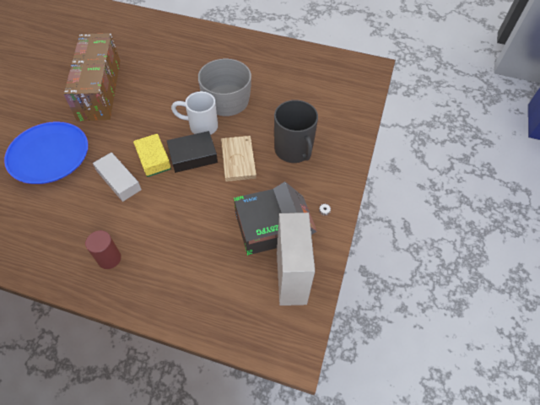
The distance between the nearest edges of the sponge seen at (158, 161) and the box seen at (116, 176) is 30 mm.
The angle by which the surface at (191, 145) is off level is 0 deg.
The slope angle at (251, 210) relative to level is 0 deg.
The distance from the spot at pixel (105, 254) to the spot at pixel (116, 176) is 213 mm.
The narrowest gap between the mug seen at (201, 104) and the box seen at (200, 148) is 17 mm.
